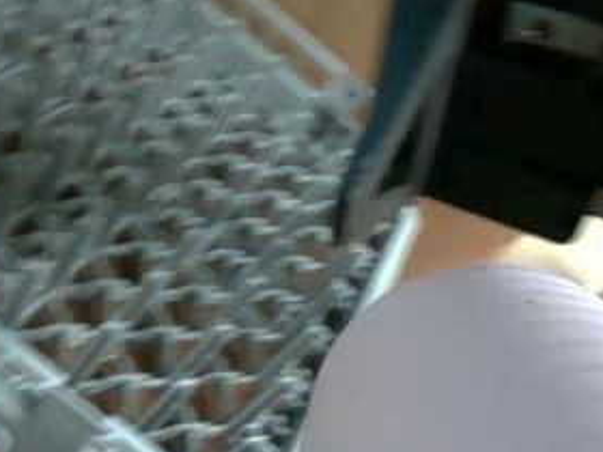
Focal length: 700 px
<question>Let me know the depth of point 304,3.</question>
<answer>Approximately 88.3 cm</answer>
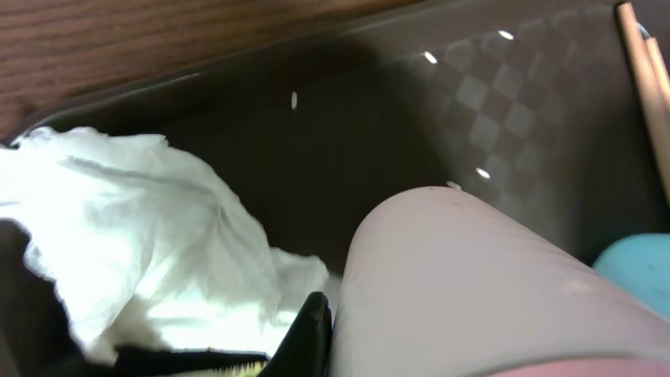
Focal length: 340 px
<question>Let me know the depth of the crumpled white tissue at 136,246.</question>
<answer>Approximately 10.2 cm</answer>
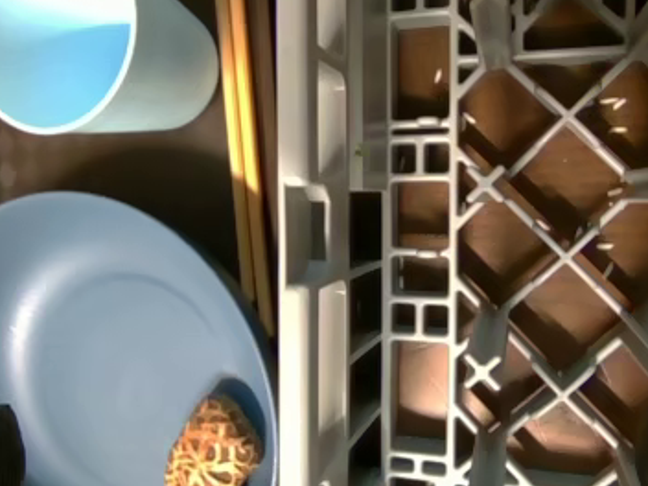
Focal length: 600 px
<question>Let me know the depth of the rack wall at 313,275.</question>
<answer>Approximately 18.8 cm</answer>
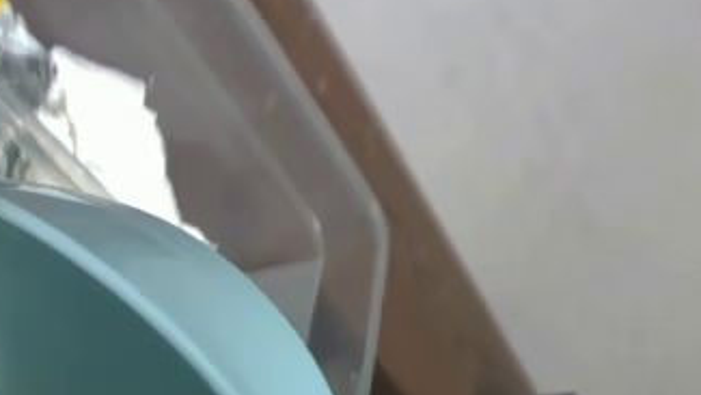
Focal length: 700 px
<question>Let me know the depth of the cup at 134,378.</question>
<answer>Approximately 11.7 cm</answer>
